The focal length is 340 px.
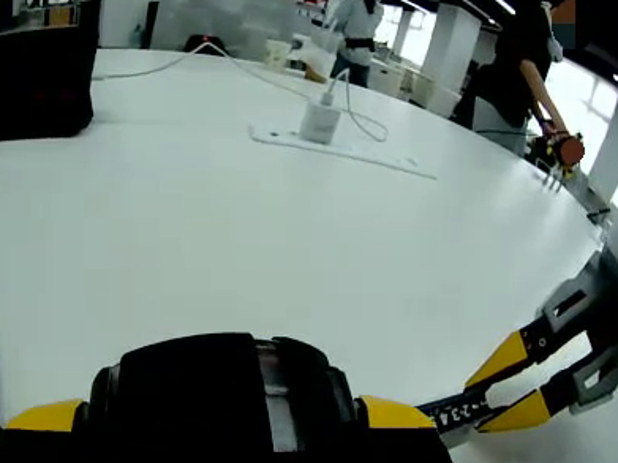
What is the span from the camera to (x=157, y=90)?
0.50 meters

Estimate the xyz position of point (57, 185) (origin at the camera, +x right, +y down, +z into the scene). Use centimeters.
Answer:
(-22.0, -4.5, 23.4)

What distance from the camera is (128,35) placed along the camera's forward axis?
12.188 feet

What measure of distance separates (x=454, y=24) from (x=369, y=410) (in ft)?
21.30

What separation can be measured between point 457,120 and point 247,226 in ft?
4.84

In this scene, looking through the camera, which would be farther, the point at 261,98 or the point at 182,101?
the point at 261,98

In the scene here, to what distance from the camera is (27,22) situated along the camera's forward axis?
290.8cm

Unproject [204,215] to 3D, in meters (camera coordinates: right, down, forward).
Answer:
(-0.085, -0.013, 0.264)

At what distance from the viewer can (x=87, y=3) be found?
337.6cm

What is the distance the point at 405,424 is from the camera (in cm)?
8.6

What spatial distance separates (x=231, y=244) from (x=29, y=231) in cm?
16.0

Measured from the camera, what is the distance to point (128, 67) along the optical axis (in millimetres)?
602

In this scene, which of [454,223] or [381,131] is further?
[381,131]

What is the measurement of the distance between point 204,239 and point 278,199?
0.318 ft

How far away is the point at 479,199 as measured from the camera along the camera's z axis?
0.55m

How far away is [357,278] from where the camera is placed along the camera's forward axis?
263mm

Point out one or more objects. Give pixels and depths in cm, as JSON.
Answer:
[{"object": "tape measure case", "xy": [212, 378], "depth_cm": 7.4}]
